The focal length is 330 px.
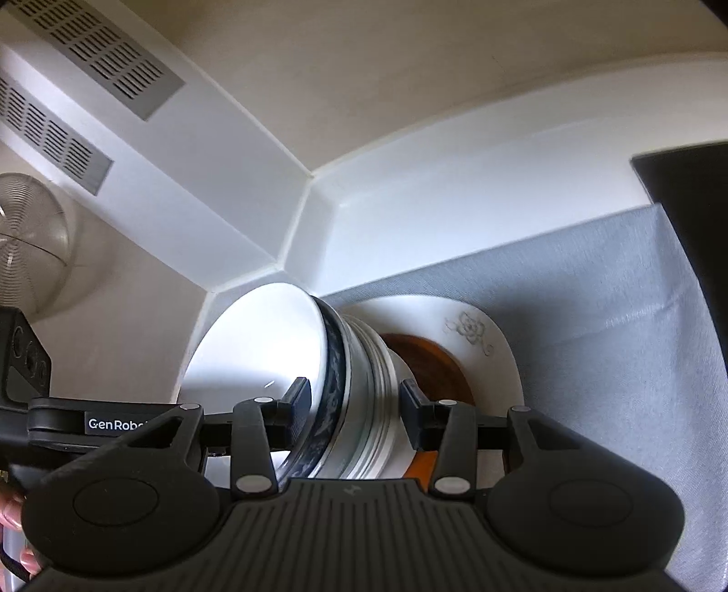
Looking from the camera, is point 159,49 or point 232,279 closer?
point 159,49

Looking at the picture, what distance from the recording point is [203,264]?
15.01 inches

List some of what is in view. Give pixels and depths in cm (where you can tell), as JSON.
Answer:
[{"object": "wire-mesh strainer", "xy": [27, 242]}, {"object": "brown plate", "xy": [437, 364], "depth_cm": 21.5}, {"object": "blue patterned band", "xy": [337, 387]}]

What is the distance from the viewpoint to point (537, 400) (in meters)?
0.183

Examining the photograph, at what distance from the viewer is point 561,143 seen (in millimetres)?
263

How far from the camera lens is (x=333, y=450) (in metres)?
0.126

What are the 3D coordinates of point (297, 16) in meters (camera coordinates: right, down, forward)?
(-0.054, -0.275, 0.236)

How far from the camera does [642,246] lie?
0.573ft

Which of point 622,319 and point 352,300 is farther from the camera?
point 352,300

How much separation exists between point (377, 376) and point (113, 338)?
0.330m

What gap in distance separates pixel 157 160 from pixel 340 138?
0.208 meters

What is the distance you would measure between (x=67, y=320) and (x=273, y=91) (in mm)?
338

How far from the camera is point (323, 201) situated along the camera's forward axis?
425 mm

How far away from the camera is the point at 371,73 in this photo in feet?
0.943

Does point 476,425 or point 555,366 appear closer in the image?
point 476,425

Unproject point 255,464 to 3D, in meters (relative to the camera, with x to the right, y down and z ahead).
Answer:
(-0.020, 0.033, 0.064)

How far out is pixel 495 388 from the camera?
180 mm

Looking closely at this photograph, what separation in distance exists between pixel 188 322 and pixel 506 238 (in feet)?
1.232
